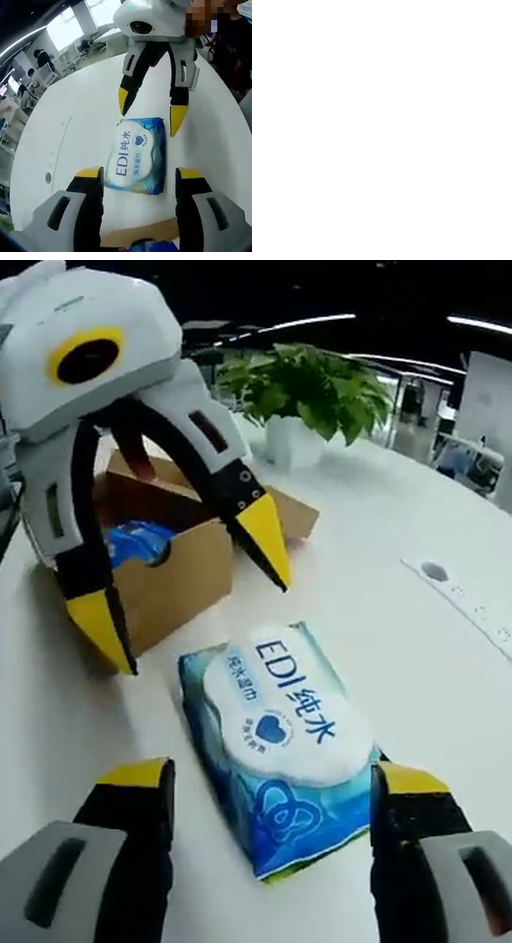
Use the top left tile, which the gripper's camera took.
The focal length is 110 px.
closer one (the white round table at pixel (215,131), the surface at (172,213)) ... the surface at (172,213)
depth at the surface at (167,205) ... 15.7 cm
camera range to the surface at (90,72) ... 56.1 cm
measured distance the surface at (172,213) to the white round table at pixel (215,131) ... 19.7 cm
